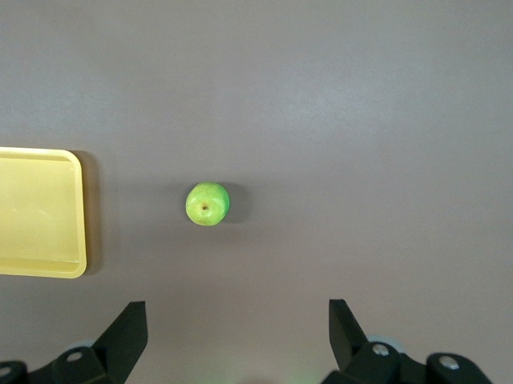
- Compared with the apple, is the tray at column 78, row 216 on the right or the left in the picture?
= left
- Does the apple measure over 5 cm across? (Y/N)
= Y
